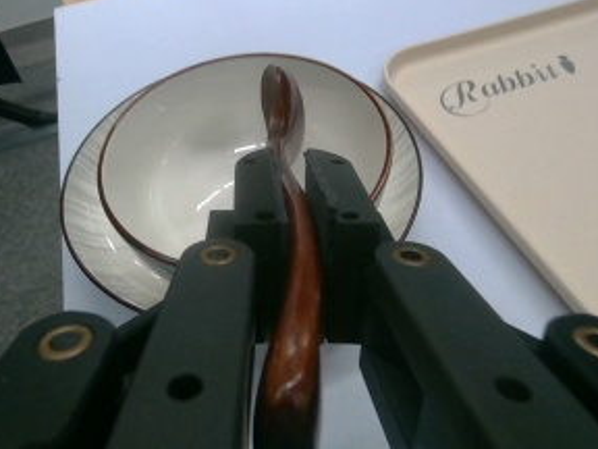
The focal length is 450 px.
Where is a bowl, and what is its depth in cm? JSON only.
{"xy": [189, 125], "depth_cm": 22.2}
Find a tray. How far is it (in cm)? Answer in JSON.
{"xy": [551, 98], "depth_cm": 28.1}
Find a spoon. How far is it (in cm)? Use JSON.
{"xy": [285, 416], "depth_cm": 6.7}
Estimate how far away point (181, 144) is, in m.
0.22
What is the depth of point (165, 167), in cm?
22.0
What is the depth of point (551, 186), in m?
0.24
